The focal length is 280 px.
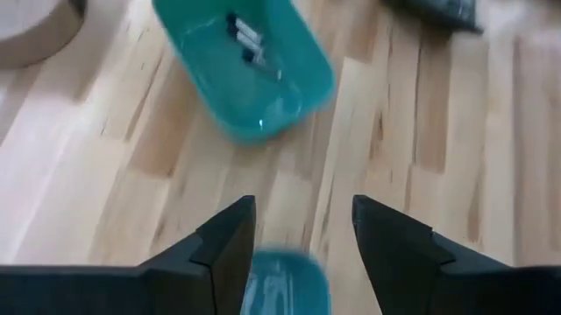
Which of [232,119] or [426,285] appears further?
[232,119]

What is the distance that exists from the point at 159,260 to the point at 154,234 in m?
0.195

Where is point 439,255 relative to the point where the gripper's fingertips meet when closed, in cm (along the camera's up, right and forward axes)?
(-0.2, 2.5, -4.7)

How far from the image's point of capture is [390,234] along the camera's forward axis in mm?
77

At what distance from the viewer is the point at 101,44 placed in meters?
0.259

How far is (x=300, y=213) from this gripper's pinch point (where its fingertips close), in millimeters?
154

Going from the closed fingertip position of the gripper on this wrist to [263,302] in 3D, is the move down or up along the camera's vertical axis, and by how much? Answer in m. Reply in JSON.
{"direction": "down", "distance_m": 0.099}

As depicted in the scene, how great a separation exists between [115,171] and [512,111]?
0.436m

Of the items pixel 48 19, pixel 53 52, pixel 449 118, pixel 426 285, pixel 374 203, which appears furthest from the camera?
pixel 449 118

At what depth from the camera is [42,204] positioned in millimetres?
221

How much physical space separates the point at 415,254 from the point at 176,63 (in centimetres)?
26.8

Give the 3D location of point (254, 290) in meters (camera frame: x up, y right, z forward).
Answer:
(-0.108, -0.023, 0.235)

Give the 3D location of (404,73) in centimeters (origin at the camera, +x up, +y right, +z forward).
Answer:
(9.8, 13.8, 32.0)

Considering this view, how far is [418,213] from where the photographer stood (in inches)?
11.18

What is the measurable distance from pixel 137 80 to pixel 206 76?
62mm

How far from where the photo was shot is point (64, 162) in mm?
231

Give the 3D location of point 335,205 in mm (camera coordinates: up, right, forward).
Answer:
(-43, 50, 269)

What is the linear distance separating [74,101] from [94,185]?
0.250ft

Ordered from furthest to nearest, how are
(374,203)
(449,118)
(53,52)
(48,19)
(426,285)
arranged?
(449,118), (53,52), (48,19), (374,203), (426,285)

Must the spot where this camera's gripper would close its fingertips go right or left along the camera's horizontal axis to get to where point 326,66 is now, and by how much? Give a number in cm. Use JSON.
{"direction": "right", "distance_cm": 2.6}

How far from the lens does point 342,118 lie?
11.47 inches

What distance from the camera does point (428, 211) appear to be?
287 mm

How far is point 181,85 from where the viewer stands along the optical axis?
0.266 meters

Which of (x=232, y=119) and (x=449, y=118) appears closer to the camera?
(x=232, y=119)

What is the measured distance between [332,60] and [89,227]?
275mm

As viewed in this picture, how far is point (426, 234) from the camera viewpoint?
2.87 inches

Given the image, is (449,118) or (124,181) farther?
(449,118)
